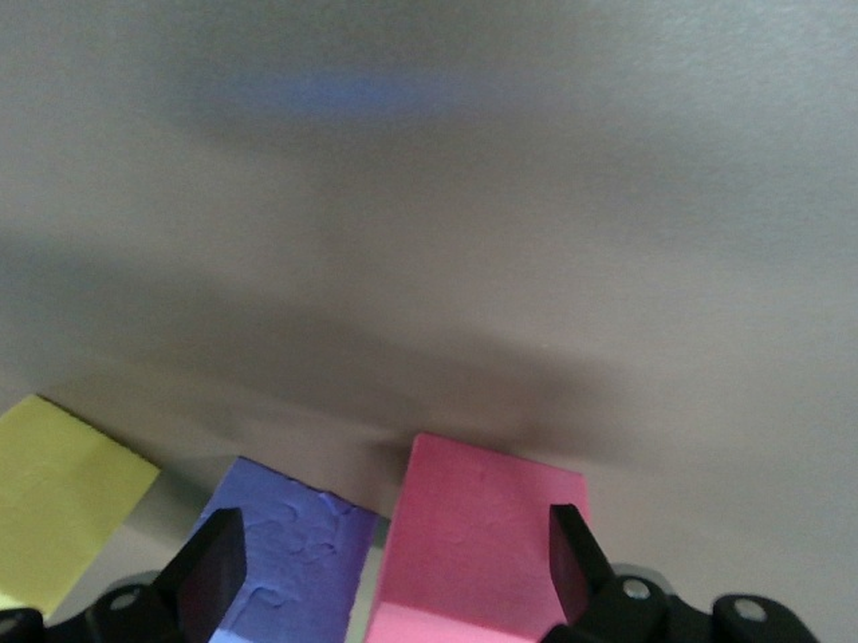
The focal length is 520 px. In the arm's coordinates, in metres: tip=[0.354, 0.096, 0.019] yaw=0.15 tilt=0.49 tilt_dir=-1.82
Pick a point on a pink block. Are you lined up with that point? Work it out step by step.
Pink block: at (465, 576)
Spot straight below the gripper: (397, 512)
Gap right in the picture ~ 0.024 m
Gap up in the picture ~ 0.007 m, ignoring height (the point only appears below the landing spot because of the viewpoint)
Picture right, in the arm's axes = (cos(yaw), sin(yaw)) = (cos(0.15), sin(0.15)) = (0.989, 0.149)
Picture up, in the arm's axes = (-sin(yaw), cos(yaw)) = (-0.149, 0.989)
Move = gap right * picture right + gap up * picture up = 0.024 * (0.989, 0.149) + 0.007 * (-0.149, 0.989) = (0.023, 0.010) m
Target = tip + move = (0.354, 0.096) + (0.023, 0.010) = (0.377, 0.106) m
Length of the move = sqrt(0.023**2 + 0.010**2) = 0.025 m
Lined up (within 0.02 m)? 0.025 >= 0.02, so no
